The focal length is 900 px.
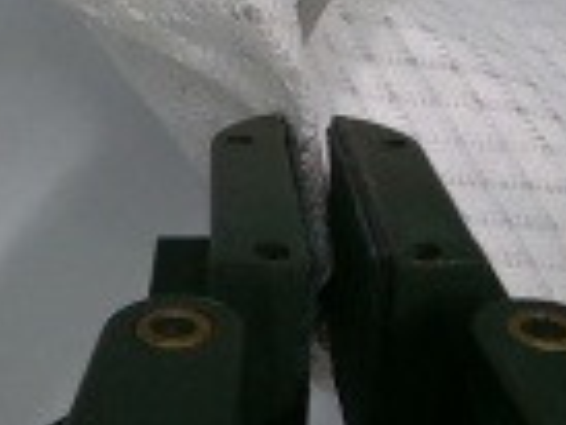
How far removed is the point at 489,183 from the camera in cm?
14.2

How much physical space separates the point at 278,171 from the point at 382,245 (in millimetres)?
18

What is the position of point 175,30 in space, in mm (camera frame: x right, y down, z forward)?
(-13, -22, 107)

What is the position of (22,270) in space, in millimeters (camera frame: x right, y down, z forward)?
(-39, 9, 134)

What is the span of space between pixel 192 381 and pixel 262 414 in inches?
0.60

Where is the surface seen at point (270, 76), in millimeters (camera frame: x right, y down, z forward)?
(-2, -16, 107)

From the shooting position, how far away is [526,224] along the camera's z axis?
0.469 ft

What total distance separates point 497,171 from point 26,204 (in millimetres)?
74

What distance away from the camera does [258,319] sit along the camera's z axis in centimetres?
7.9

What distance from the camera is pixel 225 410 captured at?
0.207ft

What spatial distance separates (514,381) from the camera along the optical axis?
67 mm

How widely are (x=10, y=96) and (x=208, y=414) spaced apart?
0.093 meters

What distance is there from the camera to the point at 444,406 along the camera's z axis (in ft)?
0.264

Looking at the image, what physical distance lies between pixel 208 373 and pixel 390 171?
37mm

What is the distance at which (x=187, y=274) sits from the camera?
9.1 centimetres

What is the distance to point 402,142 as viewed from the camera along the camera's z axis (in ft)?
0.337

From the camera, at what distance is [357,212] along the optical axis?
0.294ft

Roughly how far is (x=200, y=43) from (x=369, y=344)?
0.046 meters
